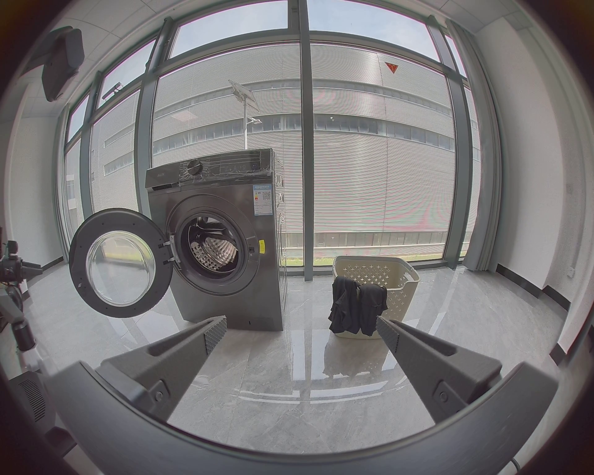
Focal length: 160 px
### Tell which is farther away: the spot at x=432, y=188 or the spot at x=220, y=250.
The spot at x=432, y=188.

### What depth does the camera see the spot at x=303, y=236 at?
About 120.3 centimeters from the camera.

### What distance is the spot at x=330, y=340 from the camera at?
69.6 centimeters or so.

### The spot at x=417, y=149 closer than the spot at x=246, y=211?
nope

